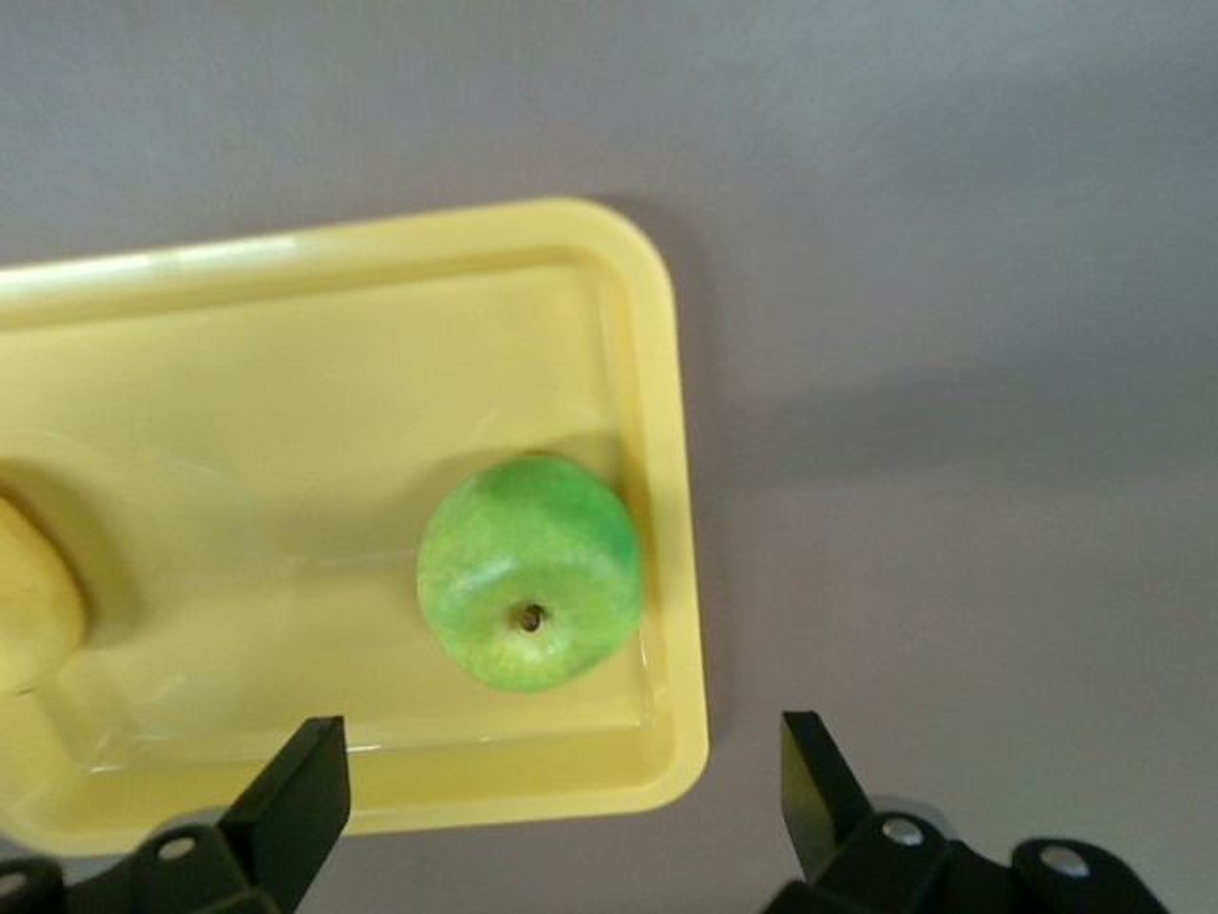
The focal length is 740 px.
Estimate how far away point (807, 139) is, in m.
0.247
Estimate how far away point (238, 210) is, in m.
0.256
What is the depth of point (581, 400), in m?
0.279
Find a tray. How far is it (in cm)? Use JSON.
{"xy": [242, 419], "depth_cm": 28.4}
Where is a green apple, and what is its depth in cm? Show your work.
Location: (530, 585)
Opposite edges: (428, 625), (630, 524)
Size in pixels = sqrt((630 - 428)**2 + (625 - 524)**2) = 226 px
Real size ~ 7.5 cm
Depth = focal length * real size / size in pixels = 740 * 7.5 / 226 = 24.6 cm
